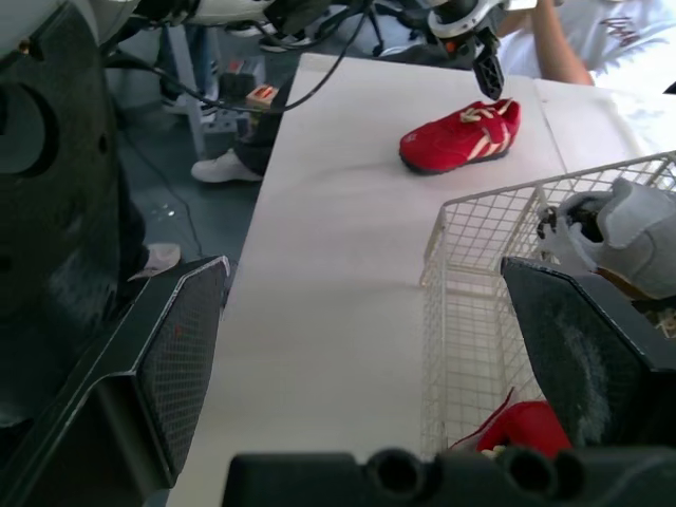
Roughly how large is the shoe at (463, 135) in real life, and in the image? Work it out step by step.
Actual size: about 15.3 cm
Edge pixels: (399, 153), (520, 121)
Size in pixels = sqrt((520 - 399)^2 + (153 - 121)^2) = 125 px
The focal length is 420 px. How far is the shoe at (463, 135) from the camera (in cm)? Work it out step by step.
Depth = focal length * actual size / size in pixels = 420 * 15.3 / 125 = 51.4 cm
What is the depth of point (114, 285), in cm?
32.9
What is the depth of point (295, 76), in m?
0.621
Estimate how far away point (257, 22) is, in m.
0.395
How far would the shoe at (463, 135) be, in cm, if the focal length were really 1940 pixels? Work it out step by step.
Depth = focal length * actual size / size in pixels = 1940 * 15.3 / 125 = 237.5 cm
